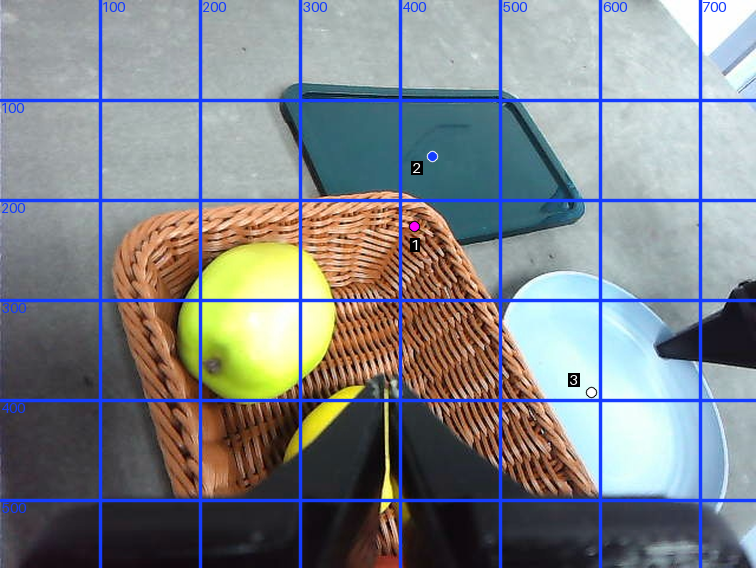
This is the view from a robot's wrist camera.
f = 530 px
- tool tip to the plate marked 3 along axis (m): 0.244
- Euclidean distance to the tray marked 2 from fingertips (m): 0.369
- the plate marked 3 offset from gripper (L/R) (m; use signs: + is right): 0.157
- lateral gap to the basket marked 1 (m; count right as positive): 0.017
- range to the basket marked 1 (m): 0.346
